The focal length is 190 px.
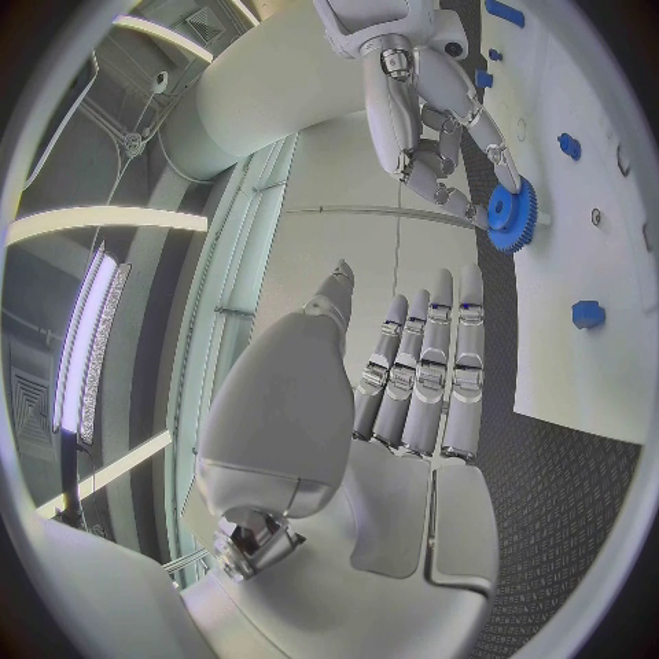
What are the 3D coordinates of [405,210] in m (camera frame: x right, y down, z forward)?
(0.420, -0.568, 0.973)

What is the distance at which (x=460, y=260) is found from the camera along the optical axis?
0.844 meters

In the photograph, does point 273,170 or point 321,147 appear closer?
point 321,147

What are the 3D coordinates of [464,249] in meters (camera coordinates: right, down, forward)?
(0.714, -0.361, 0.847)

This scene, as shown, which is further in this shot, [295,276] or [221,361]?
[221,361]

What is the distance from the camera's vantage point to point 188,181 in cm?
154.1

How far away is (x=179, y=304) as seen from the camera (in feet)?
4.907

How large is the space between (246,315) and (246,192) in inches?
44.99

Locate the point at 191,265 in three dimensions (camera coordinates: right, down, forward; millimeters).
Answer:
(-1412, -523, 1509)

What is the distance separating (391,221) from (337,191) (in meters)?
0.423

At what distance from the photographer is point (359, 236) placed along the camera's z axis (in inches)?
41.30

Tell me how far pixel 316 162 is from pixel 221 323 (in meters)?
1.507

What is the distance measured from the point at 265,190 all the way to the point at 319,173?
928 millimetres

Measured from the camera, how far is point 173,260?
1.606 m

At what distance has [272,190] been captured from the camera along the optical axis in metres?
1.737

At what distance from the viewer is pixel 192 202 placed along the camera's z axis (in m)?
1.630

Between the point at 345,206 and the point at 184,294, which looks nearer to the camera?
the point at 345,206

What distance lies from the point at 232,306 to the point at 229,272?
12.57 inches

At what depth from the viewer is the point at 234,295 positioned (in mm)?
1742

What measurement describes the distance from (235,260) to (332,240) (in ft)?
4.121

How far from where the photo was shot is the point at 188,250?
5.215 feet
